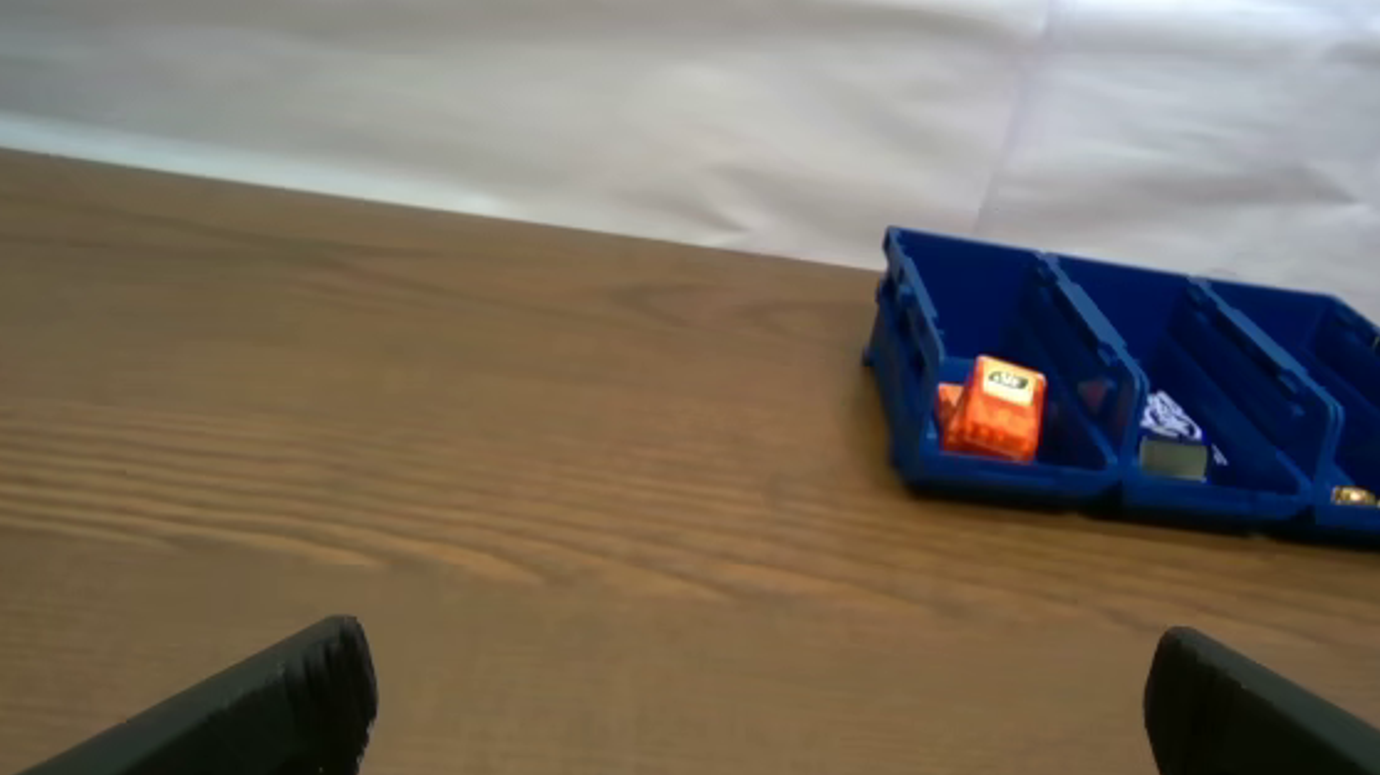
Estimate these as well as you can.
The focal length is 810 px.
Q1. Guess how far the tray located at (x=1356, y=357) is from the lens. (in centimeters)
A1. Approximately 47.5 cm.

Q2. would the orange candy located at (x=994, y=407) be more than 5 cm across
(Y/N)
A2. N.

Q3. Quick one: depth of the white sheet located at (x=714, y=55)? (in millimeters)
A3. Approximately 535 mm.

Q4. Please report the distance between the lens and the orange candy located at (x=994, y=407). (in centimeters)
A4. Approximately 39.4 cm.

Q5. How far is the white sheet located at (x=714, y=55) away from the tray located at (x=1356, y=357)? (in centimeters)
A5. Approximately 43.9 cm.

